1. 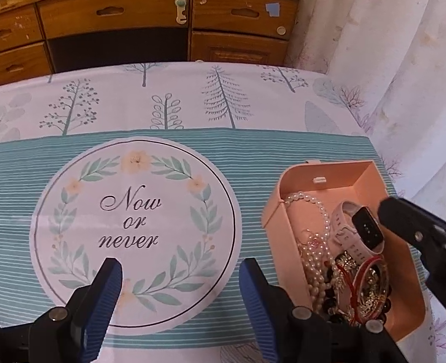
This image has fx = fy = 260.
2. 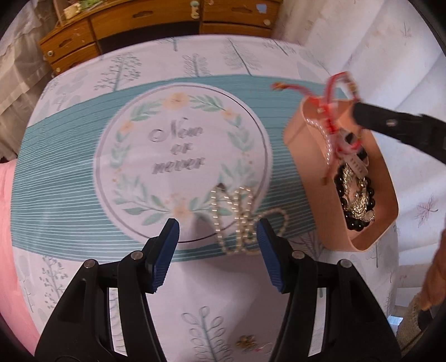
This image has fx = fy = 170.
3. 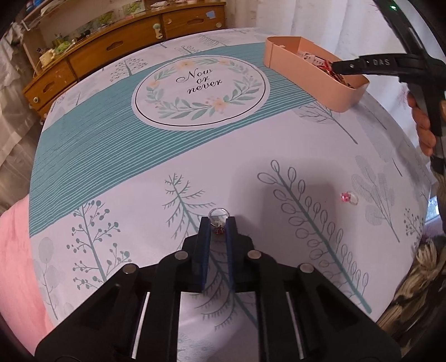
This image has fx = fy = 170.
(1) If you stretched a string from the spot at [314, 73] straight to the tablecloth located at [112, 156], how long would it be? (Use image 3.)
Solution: Roughly 0.280 m.
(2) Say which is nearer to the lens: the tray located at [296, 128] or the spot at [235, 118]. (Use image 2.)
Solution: The tray located at [296, 128] is closer to the camera.
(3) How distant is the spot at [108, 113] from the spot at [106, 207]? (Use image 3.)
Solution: I'd say 0.150 m.
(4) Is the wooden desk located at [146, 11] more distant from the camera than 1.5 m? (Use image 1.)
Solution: No.
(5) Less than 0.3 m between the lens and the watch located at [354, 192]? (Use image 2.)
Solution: Yes.
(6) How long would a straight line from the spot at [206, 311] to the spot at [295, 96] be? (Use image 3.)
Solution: ~0.266 m
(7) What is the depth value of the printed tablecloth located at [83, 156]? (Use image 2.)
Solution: Approximately 0.163 m.
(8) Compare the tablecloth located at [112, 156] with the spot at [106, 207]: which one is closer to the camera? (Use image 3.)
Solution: the spot at [106, 207]
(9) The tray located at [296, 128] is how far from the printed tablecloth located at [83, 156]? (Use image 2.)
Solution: Close to 0.250 m.
